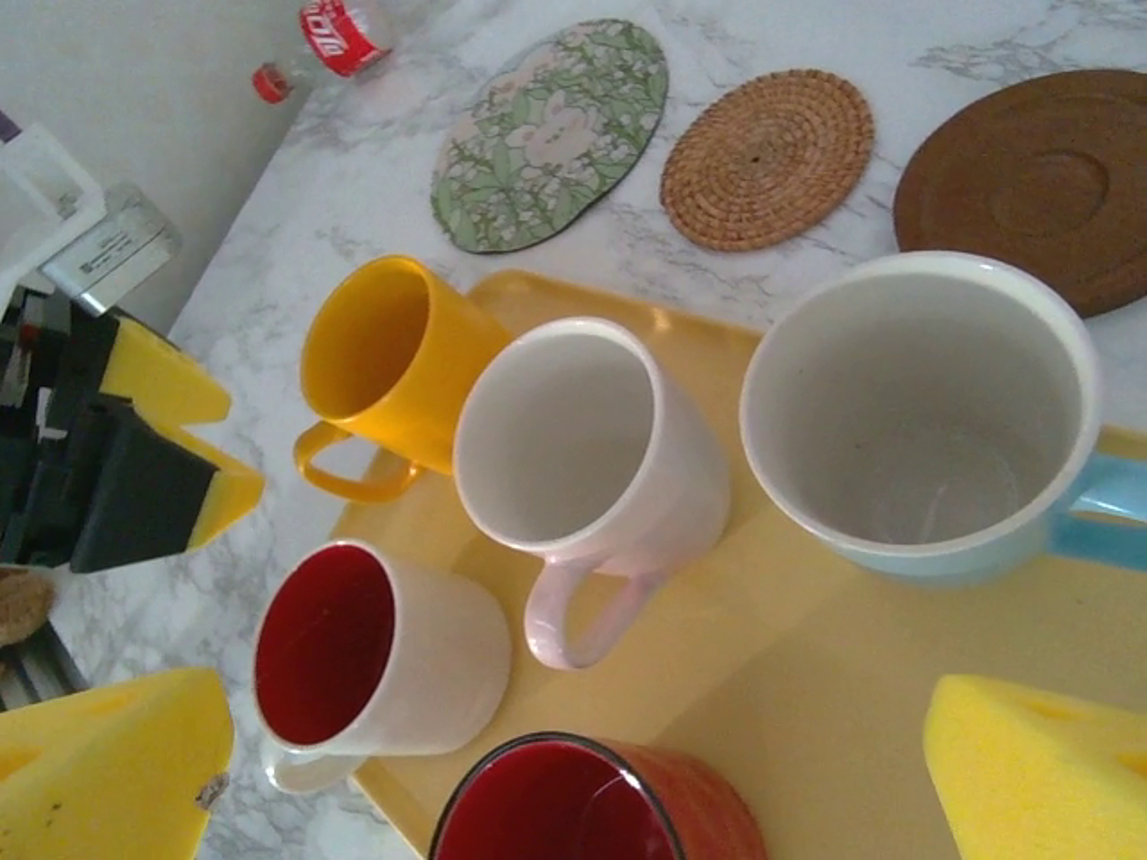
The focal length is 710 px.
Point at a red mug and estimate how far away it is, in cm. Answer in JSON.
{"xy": [556, 796], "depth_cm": 25.6}
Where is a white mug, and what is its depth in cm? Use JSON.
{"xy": [592, 466], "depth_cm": 30.4}
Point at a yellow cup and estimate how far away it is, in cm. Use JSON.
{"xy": [396, 350], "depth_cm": 35.2}
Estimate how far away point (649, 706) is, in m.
0.29
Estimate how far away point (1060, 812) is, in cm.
6.9
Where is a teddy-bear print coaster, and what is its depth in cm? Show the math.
Location: (563, 120)
Edge pixels: (442, 226), (657, 42)
Size in the image = √((657 - 442)² + (226 - 42)²) = 283 px
Actual size ≈ 17.8 cm
Distance = focal length · actual size / size in the image = 710 · 17.8 / 283 = 44.7 cm
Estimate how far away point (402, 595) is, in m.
0.27
